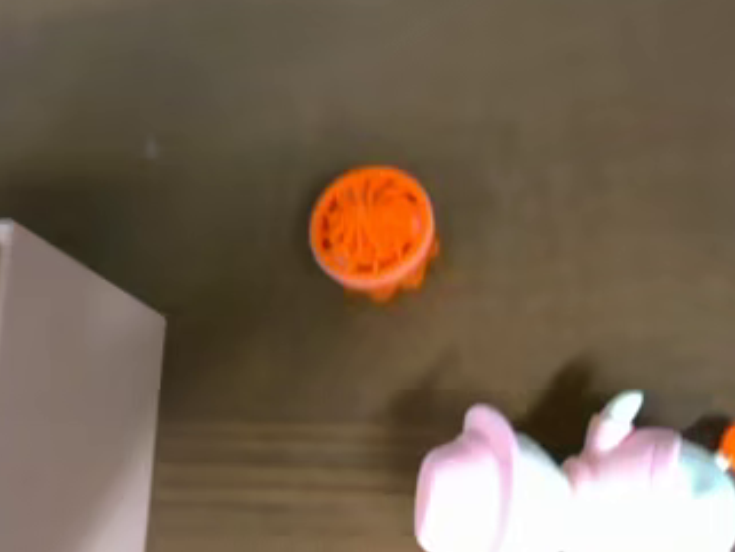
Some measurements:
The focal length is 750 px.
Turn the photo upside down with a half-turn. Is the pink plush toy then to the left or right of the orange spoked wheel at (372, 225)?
Left

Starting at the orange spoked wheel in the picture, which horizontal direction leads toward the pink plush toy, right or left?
Right

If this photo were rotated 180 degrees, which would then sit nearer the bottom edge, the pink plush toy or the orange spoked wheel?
The orange spoked wheel

